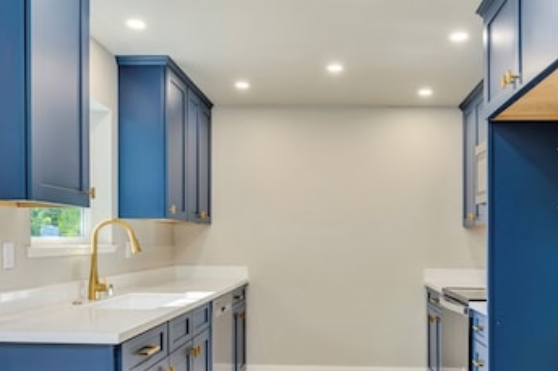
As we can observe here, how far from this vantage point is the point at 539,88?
219 cm

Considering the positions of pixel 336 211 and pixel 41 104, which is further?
pixel 336 211

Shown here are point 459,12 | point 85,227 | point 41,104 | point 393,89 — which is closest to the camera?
point 41,104

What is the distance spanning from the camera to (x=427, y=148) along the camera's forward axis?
491 cm

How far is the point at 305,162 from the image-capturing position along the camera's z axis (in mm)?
5042

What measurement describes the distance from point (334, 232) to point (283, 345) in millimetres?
1128

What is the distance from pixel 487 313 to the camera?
268 centimetres

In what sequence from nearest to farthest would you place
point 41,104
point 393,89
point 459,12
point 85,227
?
point 41,104 → point 459,12 → point 85,227 → point 393,89

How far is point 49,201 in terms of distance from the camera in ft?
7.52

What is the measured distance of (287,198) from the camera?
16.5 feet

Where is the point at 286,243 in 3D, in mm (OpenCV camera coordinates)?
(73, 538, 4970)

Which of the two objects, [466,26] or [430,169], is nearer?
[466,26]

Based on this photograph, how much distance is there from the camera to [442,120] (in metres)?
4.93

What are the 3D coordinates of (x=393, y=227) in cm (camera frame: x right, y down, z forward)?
(103, 39, 488)

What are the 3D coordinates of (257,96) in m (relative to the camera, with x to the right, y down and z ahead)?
(-0.17, -0.74, 4.78)

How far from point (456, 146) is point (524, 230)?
90.8 inches

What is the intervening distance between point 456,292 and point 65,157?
2523 millimetres

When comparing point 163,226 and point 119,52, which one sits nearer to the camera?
point 119,52

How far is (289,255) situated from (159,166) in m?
1.61

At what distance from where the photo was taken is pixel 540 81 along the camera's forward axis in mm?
2093

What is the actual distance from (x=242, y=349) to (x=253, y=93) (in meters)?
2.18

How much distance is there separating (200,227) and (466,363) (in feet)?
8.95

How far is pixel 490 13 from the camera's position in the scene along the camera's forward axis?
9.07 ft
